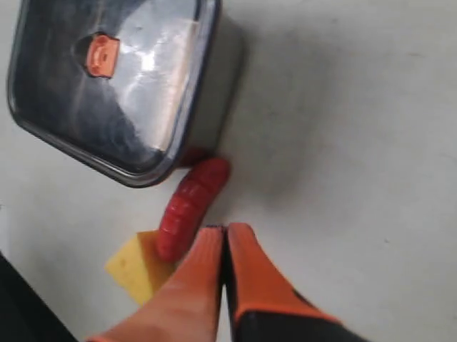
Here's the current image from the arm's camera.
In a Cartesian frame with y pointing up over the image, would subtracting the y of the red sausage from the y of the yellow cheese give a positive or negative number?
1) negative
2) positive
-> 1) negative
Suppose a toy car drives from the yellow cheese straight to the photo's right side. Does it have to cross the middle of the photo?
1) yes
2) no
-> 1) yes
If the picture were mirrored top-to-bottom, would the yellow cheese then sit nearer the top edge than the red sausage?
1) yes
2) no
-> 1) yes
